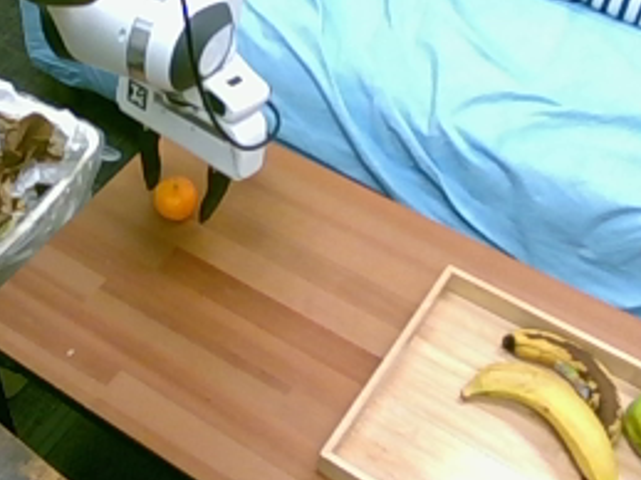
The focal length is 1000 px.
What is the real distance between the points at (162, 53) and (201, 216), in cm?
29.9
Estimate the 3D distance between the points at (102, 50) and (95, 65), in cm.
2.6
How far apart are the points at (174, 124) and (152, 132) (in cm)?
5.3
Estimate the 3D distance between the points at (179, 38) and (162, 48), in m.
0.02
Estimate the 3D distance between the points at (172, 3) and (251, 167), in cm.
23.1
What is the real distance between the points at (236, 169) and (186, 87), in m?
0.16
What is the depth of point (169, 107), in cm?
113.3
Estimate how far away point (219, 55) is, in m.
0.98
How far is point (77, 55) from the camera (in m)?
0.98
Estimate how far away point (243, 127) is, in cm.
106.7
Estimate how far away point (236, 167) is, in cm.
109.6
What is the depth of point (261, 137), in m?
1.09
